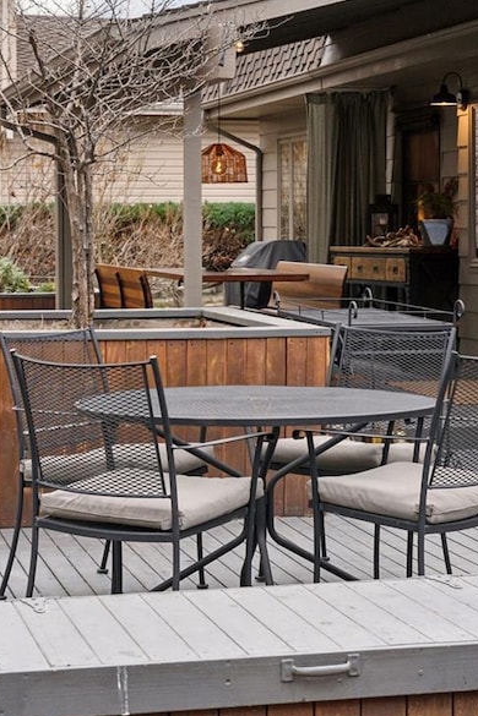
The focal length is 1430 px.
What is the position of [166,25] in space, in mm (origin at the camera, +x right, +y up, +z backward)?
(-402, 1832, -7785)

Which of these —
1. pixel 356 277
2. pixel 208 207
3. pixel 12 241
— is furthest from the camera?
pixel 208 207

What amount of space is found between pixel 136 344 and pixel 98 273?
17.0 feet

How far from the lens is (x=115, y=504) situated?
466cm

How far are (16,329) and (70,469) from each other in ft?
9.46

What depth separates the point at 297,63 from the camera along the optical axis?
43.2ft

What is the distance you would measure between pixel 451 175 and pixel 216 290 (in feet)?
31.9

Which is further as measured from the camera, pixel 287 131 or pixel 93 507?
pixel 287 131

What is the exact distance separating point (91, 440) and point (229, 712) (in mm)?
2662

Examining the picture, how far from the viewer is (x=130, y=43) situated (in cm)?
768

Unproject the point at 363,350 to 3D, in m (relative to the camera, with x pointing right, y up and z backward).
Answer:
(0.53, 0.03, -6.13)

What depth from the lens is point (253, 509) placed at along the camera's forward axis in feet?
16.2

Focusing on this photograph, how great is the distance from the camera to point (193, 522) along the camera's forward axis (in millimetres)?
4669

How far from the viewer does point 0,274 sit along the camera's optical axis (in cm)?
1305

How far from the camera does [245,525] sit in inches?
195

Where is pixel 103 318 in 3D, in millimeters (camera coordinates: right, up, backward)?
(-749, 218, -7935)

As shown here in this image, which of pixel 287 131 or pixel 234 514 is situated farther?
pixel 287 131

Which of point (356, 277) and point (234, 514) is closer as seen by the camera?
point (234, 514)

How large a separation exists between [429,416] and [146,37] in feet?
10.6

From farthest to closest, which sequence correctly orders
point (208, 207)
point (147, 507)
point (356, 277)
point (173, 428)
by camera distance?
point (208, 207) > point (356, 277) > point (173, 428) > point (147, 507)

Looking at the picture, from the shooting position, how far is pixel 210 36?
25.2 ft

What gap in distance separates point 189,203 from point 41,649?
5406 mm

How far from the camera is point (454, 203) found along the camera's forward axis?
456 inches
